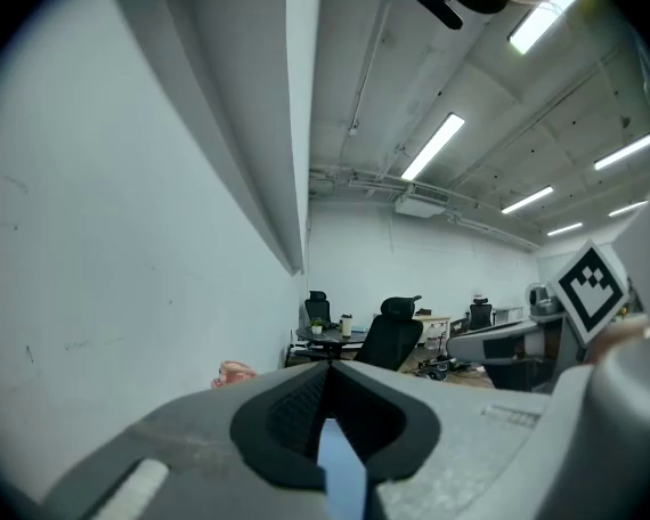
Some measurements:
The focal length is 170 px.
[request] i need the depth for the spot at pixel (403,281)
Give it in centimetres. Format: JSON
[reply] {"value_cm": 325}
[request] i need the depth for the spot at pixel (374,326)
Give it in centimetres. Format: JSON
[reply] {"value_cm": 113}
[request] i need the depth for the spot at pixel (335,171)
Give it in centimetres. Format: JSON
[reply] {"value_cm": 267}
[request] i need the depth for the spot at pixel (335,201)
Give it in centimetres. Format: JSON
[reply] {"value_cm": 348}
